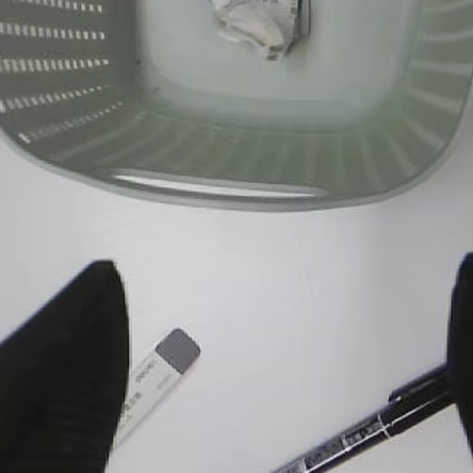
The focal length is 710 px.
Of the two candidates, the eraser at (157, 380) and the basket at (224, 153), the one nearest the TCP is the basket.
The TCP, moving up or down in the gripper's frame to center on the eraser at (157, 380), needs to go 0.136 metres down.
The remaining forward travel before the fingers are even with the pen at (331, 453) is 0.126 metres.
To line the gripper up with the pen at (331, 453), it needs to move 0.019 metres right.
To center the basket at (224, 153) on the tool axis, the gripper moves 0.022 metres left and 0.030 metres down.
